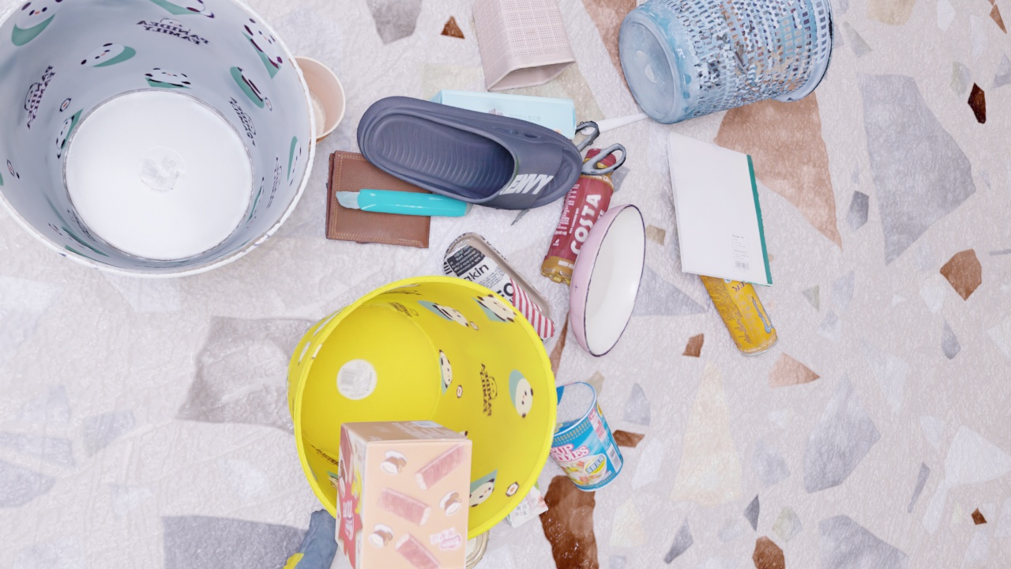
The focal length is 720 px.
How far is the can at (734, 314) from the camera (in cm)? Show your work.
Edges: (720, 278), (760, 353)
Physical size across the view ≈ 12.0 cm
Size in pixels = √((760 - 720)² + (353 - 278)²) = 85 px
Depth = focal length · physical size / size in pixels = 720 · 12.0 / 85 = 101.6 cm
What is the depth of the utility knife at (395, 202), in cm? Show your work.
Edges: (336, 197), (470, 208)
Physical size across the view ≈ 15.2 cm
Size in pixels = √((470 - 336)² + (208 - 197)²) = 134 px
Depth = focal length · physical size / size in pixels = 720 · 15.2 / 134 = 81.7 cm
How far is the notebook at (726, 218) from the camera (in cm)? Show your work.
Edges: (670, 133), (771, 284)
Physical size across the view ≈ 25.0 cm
Size in pixels = √((771 - 670)² + (284 - 133)²) = 182 px
Depth = focal length · physical size / size in pixels = 720 · 25.0 / 182 = 98.9 cm
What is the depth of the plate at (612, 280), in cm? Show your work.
Edges: (631, 204), (590, 355)
Physical size across the view ≈ 19.3 cm
Size in pixels = √((631 - 590)² + (355 - 204)²) = 156 px
Depth = focal length · physical size / size in pixels = 720 · 19.3 / 156 = 89.1 cm
